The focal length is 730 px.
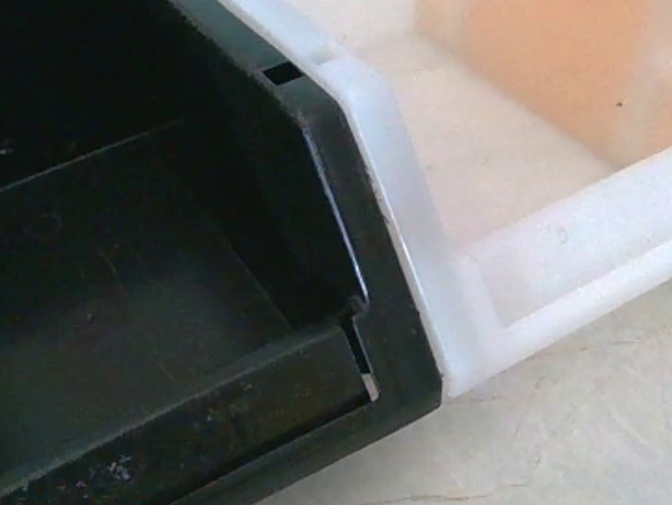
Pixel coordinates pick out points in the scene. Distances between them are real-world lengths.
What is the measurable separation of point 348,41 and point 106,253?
142 mm

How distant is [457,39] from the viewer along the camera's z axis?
29.9 cm

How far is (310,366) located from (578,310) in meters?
0.07

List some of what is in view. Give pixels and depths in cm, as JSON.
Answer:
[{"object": "black bin", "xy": [38, 307], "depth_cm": 21.8}, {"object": "white translucent bin", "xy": [593, 86], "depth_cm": 24.4}]

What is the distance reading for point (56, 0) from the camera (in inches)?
9.05

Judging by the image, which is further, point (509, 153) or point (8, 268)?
point (509, 153)

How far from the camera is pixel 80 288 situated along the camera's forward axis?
222mm

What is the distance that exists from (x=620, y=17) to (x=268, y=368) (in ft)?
0.51

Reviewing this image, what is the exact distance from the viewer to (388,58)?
31.0 centimetres

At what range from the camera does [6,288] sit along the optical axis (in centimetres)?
22.3

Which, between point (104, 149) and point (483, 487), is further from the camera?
point (104, 149)

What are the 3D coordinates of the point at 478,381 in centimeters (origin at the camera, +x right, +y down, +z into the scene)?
(3.1, 2.8, 15.8)

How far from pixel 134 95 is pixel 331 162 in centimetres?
13.9

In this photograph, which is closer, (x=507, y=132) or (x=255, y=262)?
(x=255, y=262)

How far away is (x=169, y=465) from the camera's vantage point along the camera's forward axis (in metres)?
0.14

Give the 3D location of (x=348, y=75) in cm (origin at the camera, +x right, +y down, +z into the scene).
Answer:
(0.2, -3.5, 15.2)

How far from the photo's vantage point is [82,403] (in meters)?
0.19

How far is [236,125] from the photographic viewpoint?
0.18m
